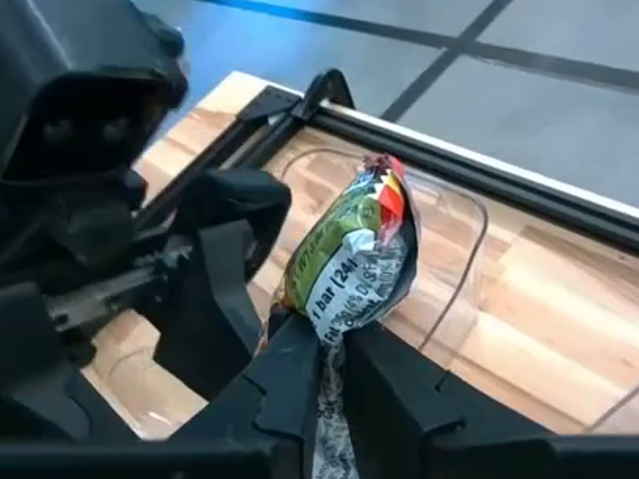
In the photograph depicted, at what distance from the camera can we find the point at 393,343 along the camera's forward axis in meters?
0.087

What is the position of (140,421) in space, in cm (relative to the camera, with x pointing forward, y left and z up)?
(43.4, 15.7, -16.0)

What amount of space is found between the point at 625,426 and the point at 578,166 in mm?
1280

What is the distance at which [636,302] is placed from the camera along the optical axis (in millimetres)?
369

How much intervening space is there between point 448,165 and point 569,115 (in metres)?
1.297

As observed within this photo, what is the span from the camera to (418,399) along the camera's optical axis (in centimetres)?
6.7

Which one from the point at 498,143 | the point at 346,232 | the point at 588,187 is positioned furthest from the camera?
the point at 498,143

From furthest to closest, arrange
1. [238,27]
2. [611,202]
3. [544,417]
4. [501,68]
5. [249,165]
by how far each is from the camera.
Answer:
[238,27]
[501,68]
[249,165]
[611,202]
[544,417]

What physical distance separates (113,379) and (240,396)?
18.06 inches

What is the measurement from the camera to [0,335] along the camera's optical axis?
0.112 metres

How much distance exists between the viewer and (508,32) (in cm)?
191.3

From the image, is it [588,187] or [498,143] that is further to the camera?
[498,143]

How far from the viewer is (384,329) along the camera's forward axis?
0.094 metres

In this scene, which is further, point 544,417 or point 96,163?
point 544,417

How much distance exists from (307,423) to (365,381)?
16 millimetres

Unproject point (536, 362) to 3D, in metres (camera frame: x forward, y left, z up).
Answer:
(0.365, -0.153, -0.087)

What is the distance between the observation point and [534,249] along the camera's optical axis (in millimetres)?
418

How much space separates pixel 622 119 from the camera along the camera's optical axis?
4.932 feet

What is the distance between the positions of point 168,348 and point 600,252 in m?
0.348

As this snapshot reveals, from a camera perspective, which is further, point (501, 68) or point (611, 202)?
point (501, 68)

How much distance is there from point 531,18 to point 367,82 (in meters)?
0.630

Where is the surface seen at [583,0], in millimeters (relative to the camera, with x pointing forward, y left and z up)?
(1874, -937, 850)

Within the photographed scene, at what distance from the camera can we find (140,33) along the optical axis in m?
0.144
